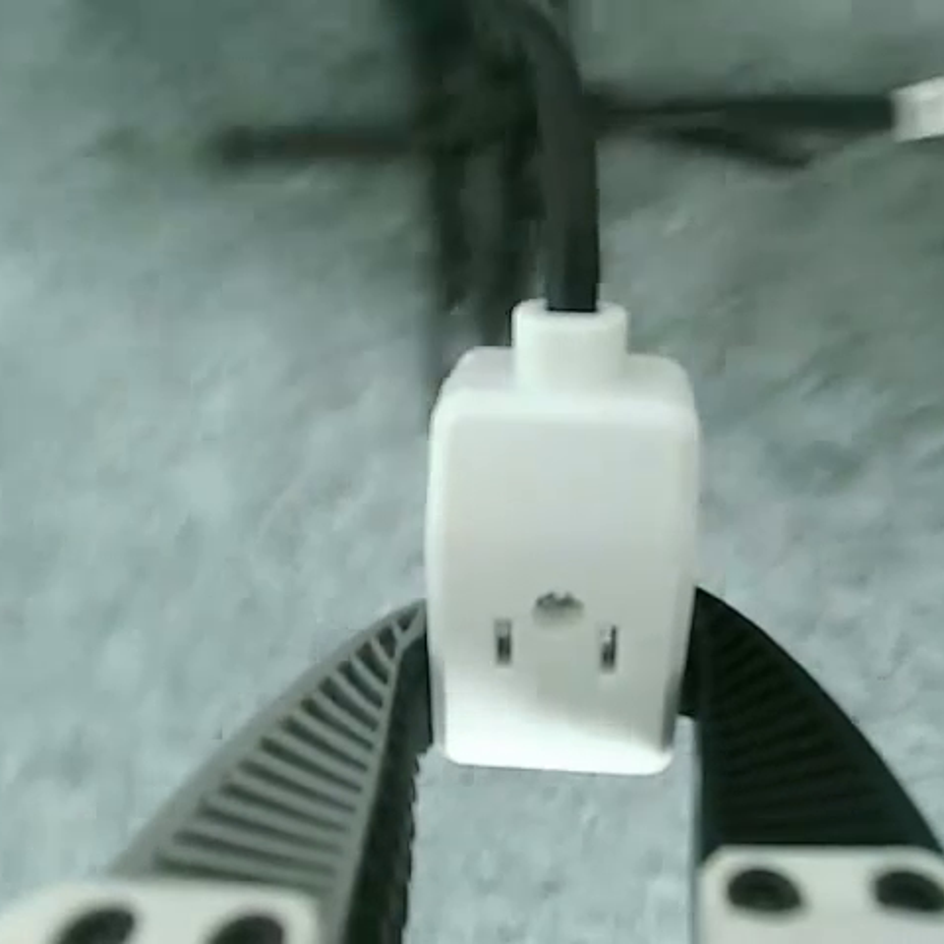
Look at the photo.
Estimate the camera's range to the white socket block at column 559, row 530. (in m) From the viewpoint of this photo, the white socket block at column 559, row 530 is 0.103 m away.
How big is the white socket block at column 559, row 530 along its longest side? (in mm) Tip to tip, the white socket block at column 559, row 530 measures about 57 mm.
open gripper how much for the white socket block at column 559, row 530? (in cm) The white socket block at column 559, row 530 has a width of 3.2 cm.
